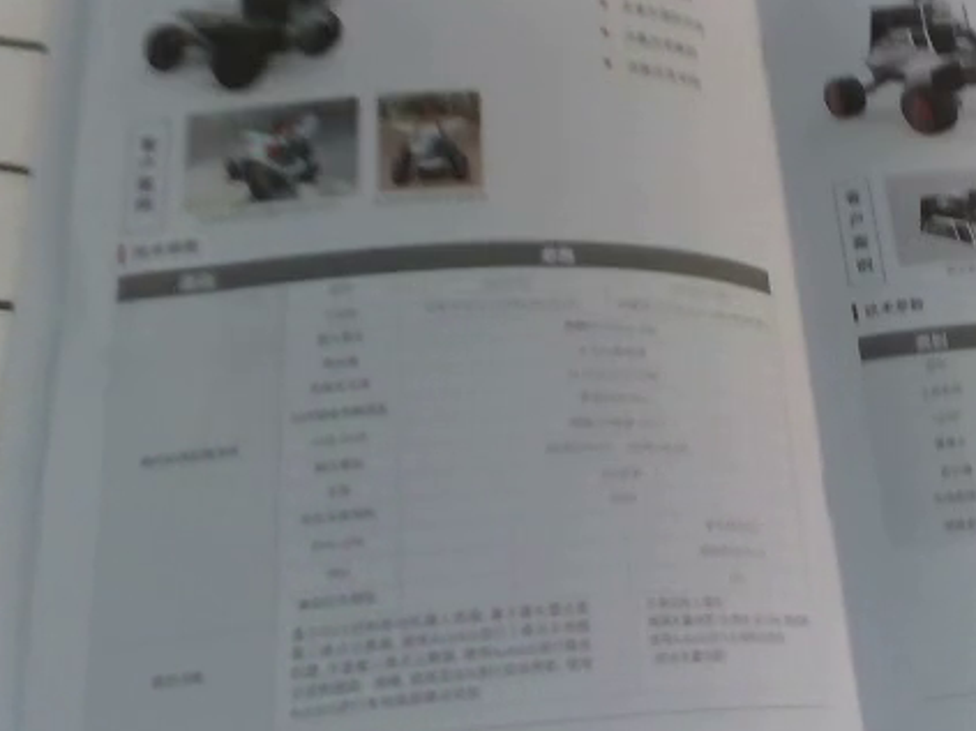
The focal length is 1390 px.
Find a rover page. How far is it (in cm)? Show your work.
Position in the image: (432, 476)
Endpoints: (62, 329), (787, 259)
Apparent span = √((787 - 62)² + (329 - 259)²) = 728 px
True span ≈ 20.6 cm
Depth = focal length · true span / apparent span = 1390 · 20.6 / 728 = 39.3 cm
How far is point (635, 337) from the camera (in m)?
0.405
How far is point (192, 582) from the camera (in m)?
0.355
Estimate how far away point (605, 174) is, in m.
0.424
